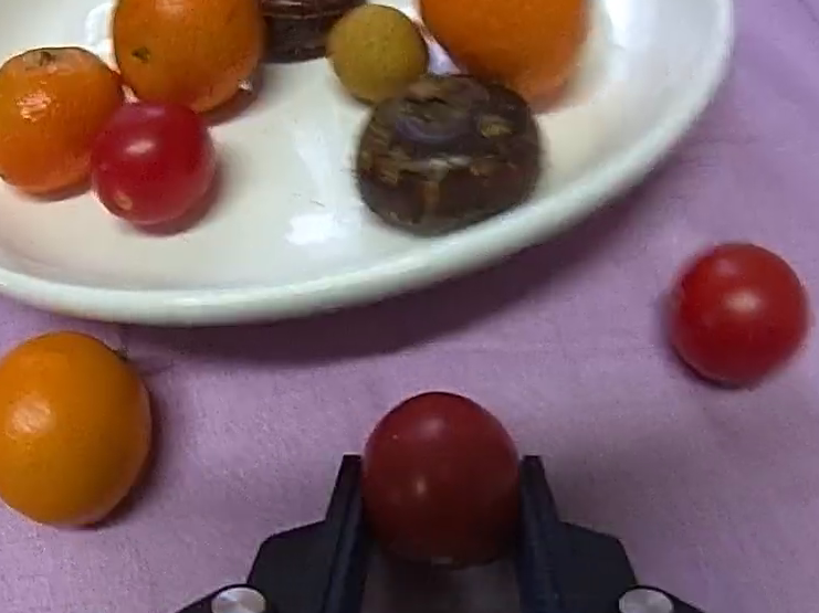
- Does the width of the dark red tomato at pixel <439, 475> exceed 1 centimeter?
- yes
- Left or right: which way does the plate at pixel <270, 204> travel to reach the dark red tomato at pixel <439, 475> in this shot?
- right
- The dark red tomato at pixel <439, 475> is where the plate at pixel <270, 204> needs to go. Does it have to move closer to the camera or farther from the camera?
- closer
- In this photo, would you say the plate at pixel <270, 204> is down or up from the dark red tomato at pixel <439, 475>?
- up
